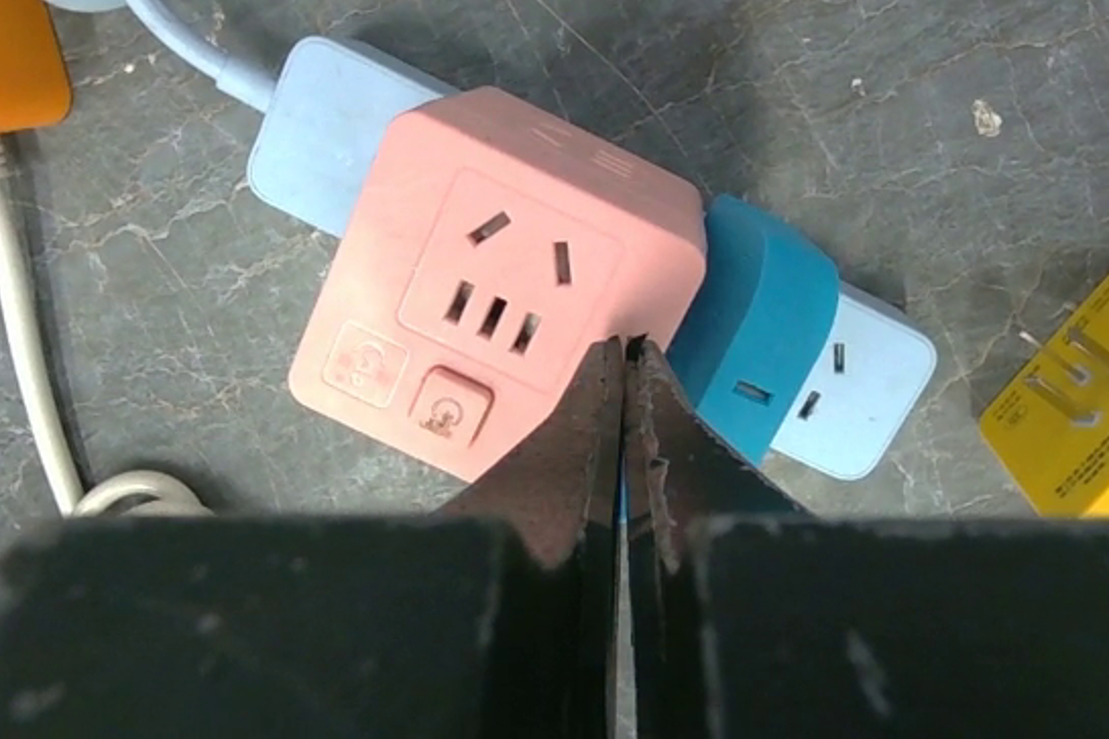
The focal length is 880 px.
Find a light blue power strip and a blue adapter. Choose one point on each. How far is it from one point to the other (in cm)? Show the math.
Light blue power strip: at (322, 112), depth ~ 20.8 cm
Blue adapter: at (764, 314), depth ~ 15.7 cm
Difference across the image ~ 10.7 cm
Depth difference = 20.8 - 15.7 = 5.1 cm
Straight-line distance = sqrt(difference across the image**2 + depth difference**2) = sqrt(10.7**2 + 5.1**2) = 11.9 cm
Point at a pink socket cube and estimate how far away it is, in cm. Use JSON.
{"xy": [487, 277], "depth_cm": 15.0}
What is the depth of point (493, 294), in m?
0.151
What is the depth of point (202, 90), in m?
0.236
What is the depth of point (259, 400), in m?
0.258
